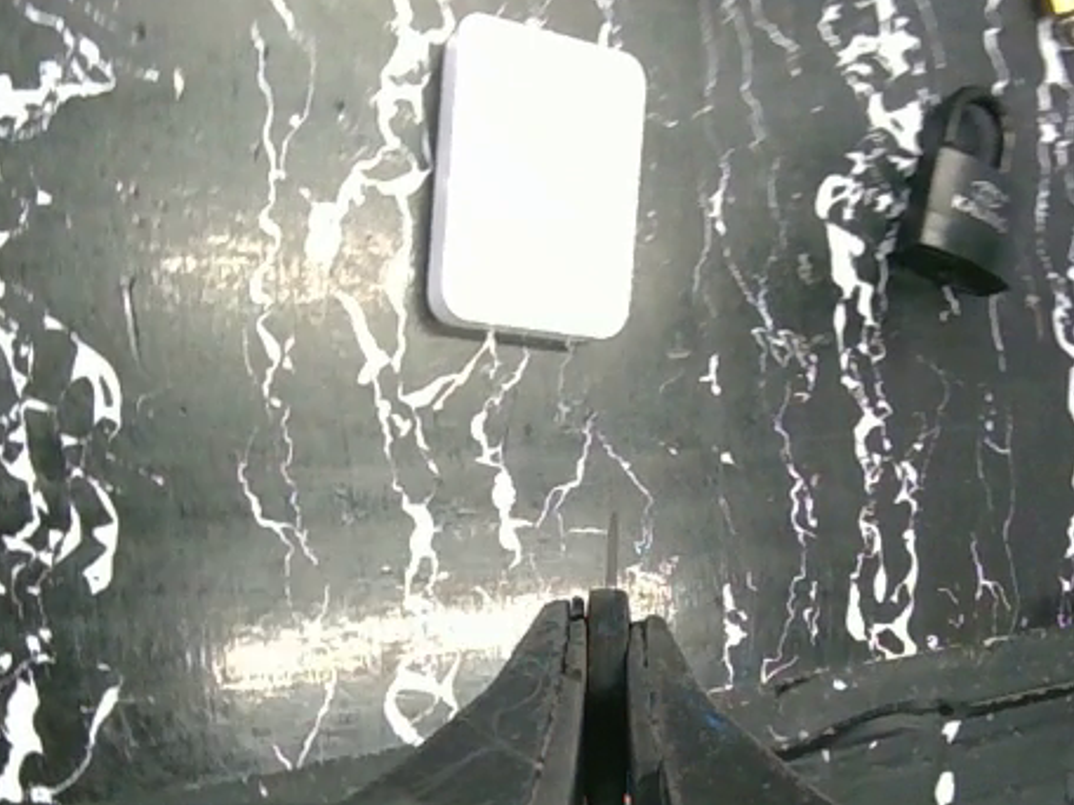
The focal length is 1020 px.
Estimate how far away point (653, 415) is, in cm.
40.7
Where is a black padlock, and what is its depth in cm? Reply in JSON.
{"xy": [950, 253], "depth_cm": 43.3}
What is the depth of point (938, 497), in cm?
47.4
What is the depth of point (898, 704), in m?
0.474
